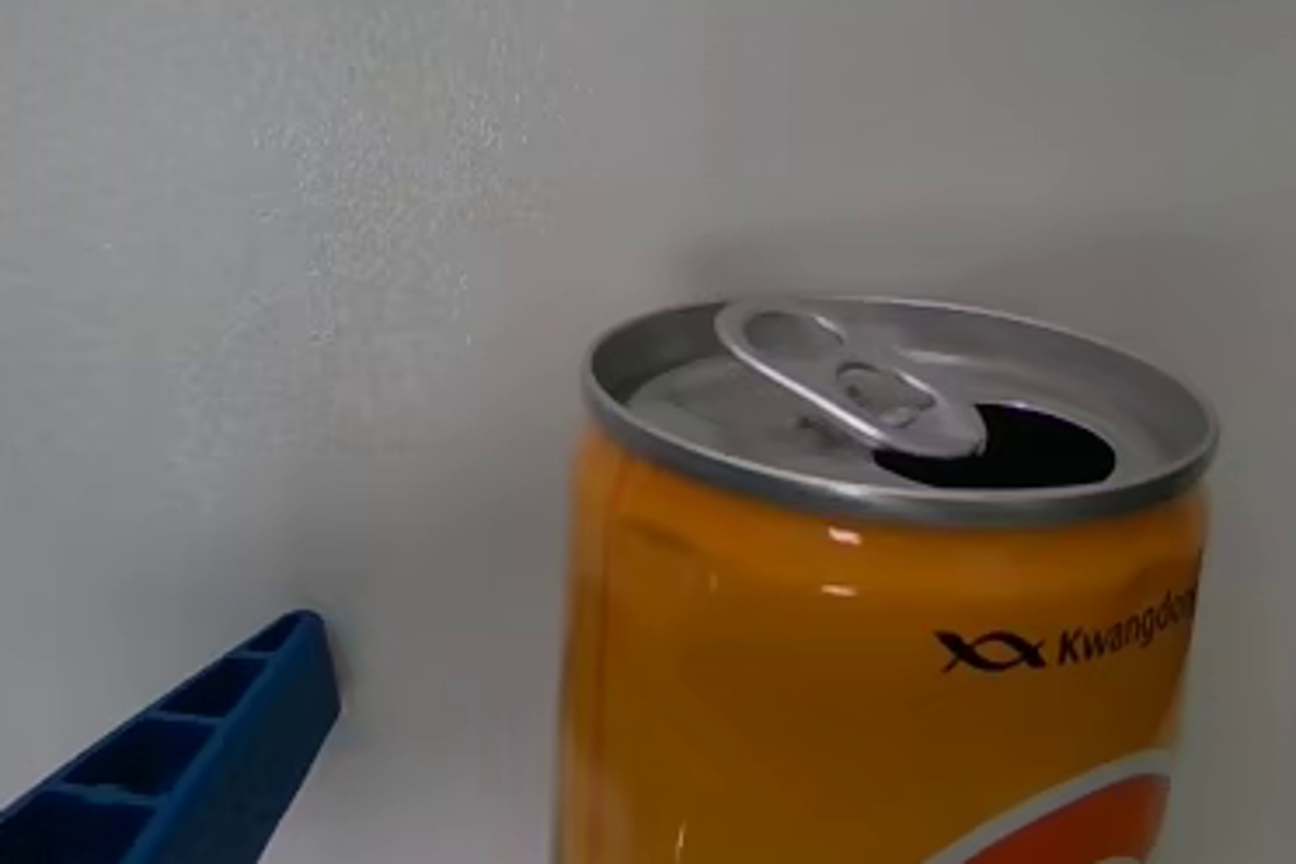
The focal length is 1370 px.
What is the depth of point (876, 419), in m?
0.109
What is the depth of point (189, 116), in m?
0.128
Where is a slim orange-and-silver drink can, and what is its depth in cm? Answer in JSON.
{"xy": [876, 827], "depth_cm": 9.3}
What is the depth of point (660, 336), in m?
0.122
